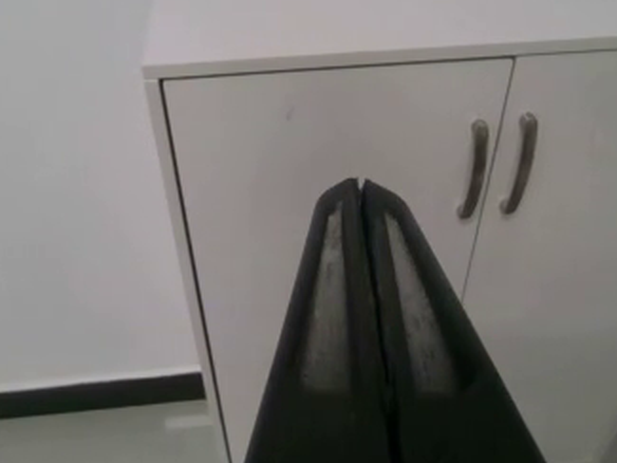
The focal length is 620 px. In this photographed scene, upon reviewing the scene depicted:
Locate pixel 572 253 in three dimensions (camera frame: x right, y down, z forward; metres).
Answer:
(0.250, 0.021, 0.593)

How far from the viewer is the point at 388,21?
1.503ft

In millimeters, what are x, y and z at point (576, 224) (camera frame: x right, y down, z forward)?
(243, -6, 568)

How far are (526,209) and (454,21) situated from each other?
18.2 centimetres

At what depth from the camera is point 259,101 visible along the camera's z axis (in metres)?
0.435

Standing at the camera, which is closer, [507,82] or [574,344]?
[507,82]

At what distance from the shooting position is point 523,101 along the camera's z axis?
0.472m

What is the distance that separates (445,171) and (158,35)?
0.242 metres

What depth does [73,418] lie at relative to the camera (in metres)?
1.083

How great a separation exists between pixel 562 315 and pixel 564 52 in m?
0.310

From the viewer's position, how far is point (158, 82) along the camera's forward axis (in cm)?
41.2

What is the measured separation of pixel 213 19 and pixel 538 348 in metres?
0.484

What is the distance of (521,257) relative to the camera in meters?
0.585

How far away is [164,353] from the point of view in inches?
40.79

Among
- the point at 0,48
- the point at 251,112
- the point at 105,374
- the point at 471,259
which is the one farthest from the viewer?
the point at 105,374

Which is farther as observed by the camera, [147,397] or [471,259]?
[147,397]

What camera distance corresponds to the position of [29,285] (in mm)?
901
